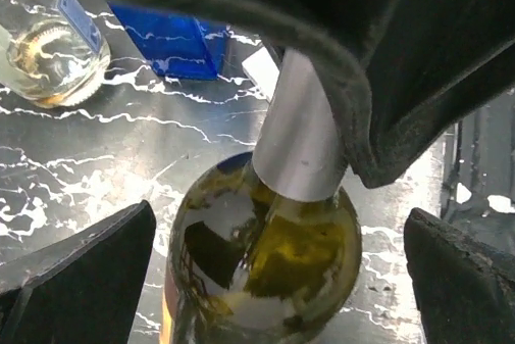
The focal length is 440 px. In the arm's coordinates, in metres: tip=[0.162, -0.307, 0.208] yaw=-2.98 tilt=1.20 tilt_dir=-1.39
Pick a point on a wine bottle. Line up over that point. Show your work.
Wine bottle: at (264, 247)
Going straight down, the gripper lands at: (275, 216)
Gap right in the image ~ -0.003 m
Gap up in the image ~ -0.013 m
Image right, in the arm's axes = (cos(yaw), sin(yaw)) = (cos(-2.98), sin(-2.98)) = (-0.987, -0.161)
Image up, in the arm's axes = (-sin(yaw), cos(yaw)) = (0.161, -0.987)
Move = gap right * image right + gap up * image up = -0.003 * (-0.987, -0.161) + (-0.013) * (0.161, -0.987) = (0.001, 0.013) m
Goal = tip + move = (0.162, -0.307) + (0.001, 0.013) = (0.163, -0.294) m
Length of the move = sqrt(0.001**2 + 0.013**2) = 0.013 m
Already lined up (within 0.02 m)? 0.013 < 0.02, so yes
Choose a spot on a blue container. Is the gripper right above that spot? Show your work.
Blue container: at (181, 42)
Going straight down, the gripper lands at: (275, 216)
Gap right in the image ~ -0.083 m
Gap up in the image ~ 0.166 m
Image right, in the arm's axes = (cos(yaw), sin(yaw)) = (cos(-2.98), sin(-2.98)) = (-0.987, -0.161)
Image up, in the arm's axes = (-sin(yaw), cos(yaw)) = (0.161, -0.987)
Move = gap right * image right + gap up * image up = -0.083 * (-0.987, -0.161) + 0.166 * (0.161, -0.987) = (0.109, -0.150) m
Goal = tip + move = (0.162, -0.307) + (0.109, -0.150) = (0.271, -0.457) m
Length of the move = sqrt(0.109**2 + (-0.150)**2) = 0.185 m
Lined up (within 0.02 m)? 0.185 >= 0.02, so no
